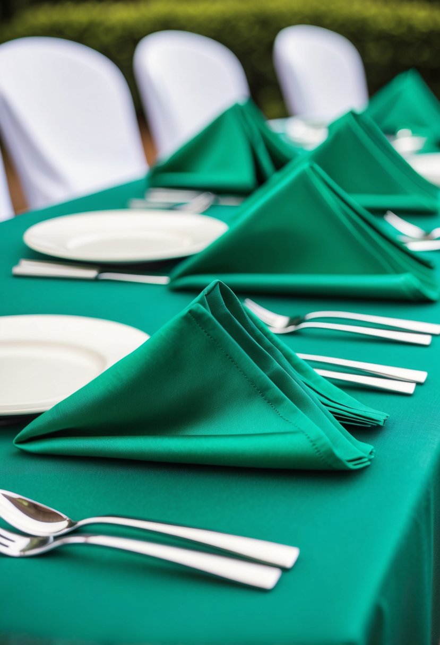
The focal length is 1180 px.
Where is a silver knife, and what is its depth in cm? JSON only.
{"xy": [79, 272], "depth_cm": 135.5}
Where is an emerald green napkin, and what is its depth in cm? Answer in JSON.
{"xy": [208, 400], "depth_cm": 95.5}
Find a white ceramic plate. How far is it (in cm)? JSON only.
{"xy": [123, 236], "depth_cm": 153.2}
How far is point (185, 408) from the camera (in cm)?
95.8
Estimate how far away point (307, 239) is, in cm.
131.9
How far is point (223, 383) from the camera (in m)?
0.953
